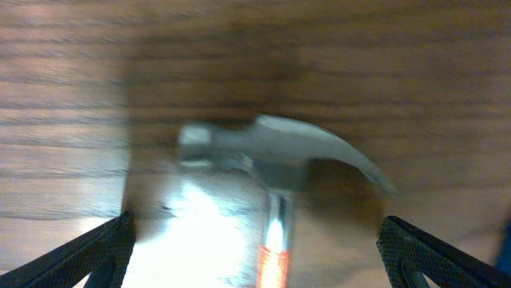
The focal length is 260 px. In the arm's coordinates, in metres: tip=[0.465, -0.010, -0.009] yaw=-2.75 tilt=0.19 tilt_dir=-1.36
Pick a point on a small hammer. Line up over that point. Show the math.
Small hammer: at (270, 149)
Where the gripper would land: (252, 231)
Gap right in the image ≈ 0.006 m
Gap up in the image ≈ 0.033 m
Image right, in the arm's axes = (cos(yaw), sin(yaw)) = (cos(-2.75), sin(-2.75)) = (-0.924, -0.382)
Image up, in the arm's axes = (-sin(yaw), cos(yaw)) = (0.382, -0.924)
Move = gap right × image right + gap up × image up = 0.006 × (-0.924, -0.382) + 0.033 × (0.382, -0.924) = (0.007, -0.033) m
Goal = tip + move = (0.465, -0.010) + (0.007, -0.033) = (0.472, -0.043) m
Distance to move = √(0.007² + (-0.033)²) = 0.034 m
Lined up to begin with (within 0.02 m)? 0.034 ≥ 0.02, so no
